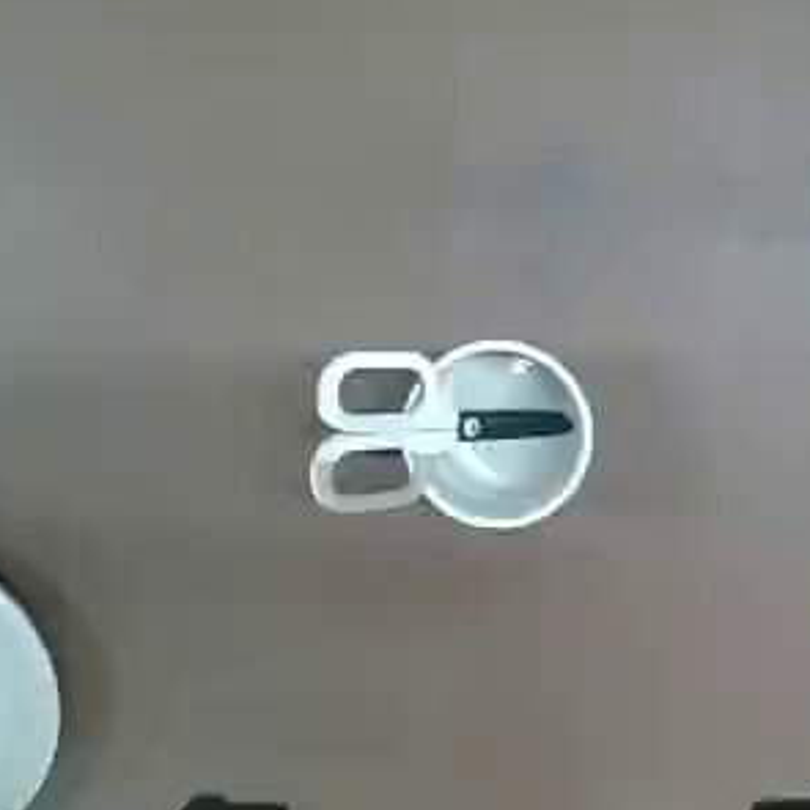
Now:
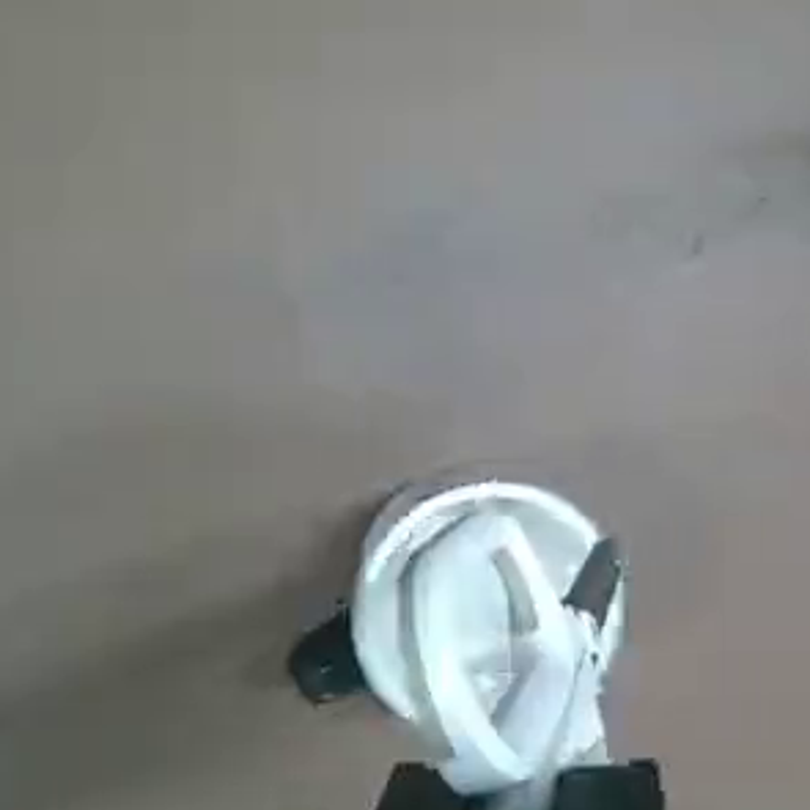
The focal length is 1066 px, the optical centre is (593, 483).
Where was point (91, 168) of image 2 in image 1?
[354, 41]
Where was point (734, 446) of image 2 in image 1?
[747, 391]
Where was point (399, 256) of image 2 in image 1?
[542, 167]
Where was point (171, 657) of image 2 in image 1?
[293, 396]
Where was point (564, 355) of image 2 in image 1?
[638, 278]
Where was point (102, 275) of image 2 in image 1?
[336, 117]
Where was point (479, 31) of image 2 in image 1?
[654, 20]
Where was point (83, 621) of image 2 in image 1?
[246, 350]
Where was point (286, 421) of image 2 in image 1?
[425, 259]
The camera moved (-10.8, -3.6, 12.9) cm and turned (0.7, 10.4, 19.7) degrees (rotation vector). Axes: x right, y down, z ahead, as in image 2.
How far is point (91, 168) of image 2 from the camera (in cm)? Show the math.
In image 1: (354, 41)
Lens distortion: small
With the camera's turn undone = (354, 41) rotated by (-0.7, -10.4, -19.7) degrees = (-1, 172)
Disparity in x = -1 - 91 = -92 px
Pixels from centre = -1 - 593 = -594 px
Depth = (focal length × move right - pixels from centre × move ahead) / disparity = (1066 × (-10.8) - (-594) × 12.9) / (-92) = (-11512.8 - (-7662.6)) / (-92) = -3850.2 / (-92) = 41.9 cm
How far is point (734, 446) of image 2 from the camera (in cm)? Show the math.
In image 1: (747, 391)
Lens distortion: small
With the camera's turn undone = (747, 391) rotated by (-0.7, -10.4, -19.7) degrees = (519, 391)
Disparity in x = 519 - 734 = -215 px
Pixels from centre = 519 - 593 = -74 px
Depth = (focal length × move right - pixels from centre × move ahead) / disparity = (1066 × (-10.8) - (-74) × 12.9) / (-215) = (-11512.8 - (-954.6)) / (-215) = -10558.2 / (-215) = 49.1 cm
